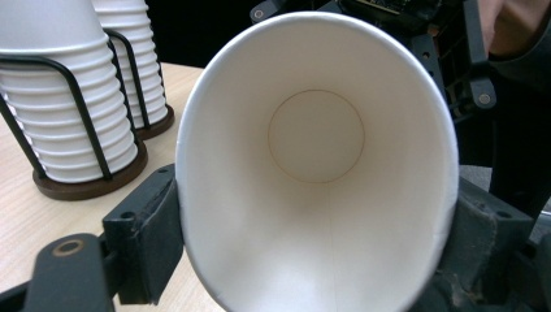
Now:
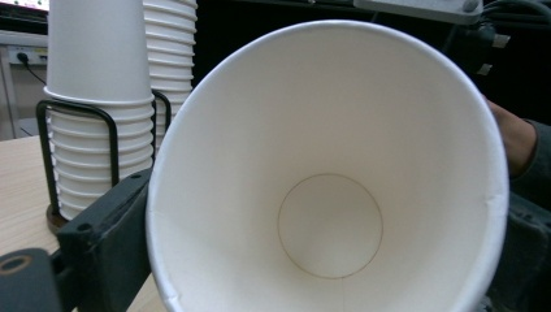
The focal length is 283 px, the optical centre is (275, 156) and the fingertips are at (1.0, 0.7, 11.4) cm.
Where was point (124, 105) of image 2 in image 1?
[76, 51]
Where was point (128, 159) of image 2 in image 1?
[99, 110]
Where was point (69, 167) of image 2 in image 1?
[38, 128]
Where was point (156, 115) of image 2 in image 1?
[117, 57]
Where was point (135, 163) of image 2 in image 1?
[109, 113]
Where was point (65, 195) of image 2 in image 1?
[46, 158]
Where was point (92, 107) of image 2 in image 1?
[40, 58]
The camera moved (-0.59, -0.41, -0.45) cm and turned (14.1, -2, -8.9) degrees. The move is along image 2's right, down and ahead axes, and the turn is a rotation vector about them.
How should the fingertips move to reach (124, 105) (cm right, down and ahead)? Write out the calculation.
Same point in image 1: (76, 51)
Lens distortion: small
With the camera's turn undone = (76, 51) rotated by (-14.1, 2, 8.9) degrees = (115, 101)
Disparity in x = 115 − 124 = -9 px, too small to triangulate
Estimated depth ≈ 24.2 cm
Right of the camera ≈ -13.1 cm
Down from the camera ≈ -4.3 cm
From the fingertips = (right, down, depth) − fingertips = (-13.1, -4.3, 24.2) − (1.0, 0.7, 11.4) = (-14.1, -5.0, 12.8) cm
Would closing now pinch that exact spot? no
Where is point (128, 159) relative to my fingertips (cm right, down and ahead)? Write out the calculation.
Same point in image 1: (99, 110)
Lens distortion: small, but the shift is too small to rely on once the turn is undone
Estimated depth ≈ 26.1 cm
Right of the camera = (x − centre x) × depth ÷ focal length = (128 − 275) × 26.1 ÷ 283 = -13.6 cm
Down from the camera = (y − centre y) × depth ÷ focal length = (159 − 156) × 26.1 ÷ 283 = 0.3 cm
From the fingertips = (right, down, depth) − fingertips = (-13.6, 0.3, 26.1) − (1.0, 0.7, 11.4) = (-14.6, -0.4, 14.7) cm
Would closing now pinch that exact spot? no
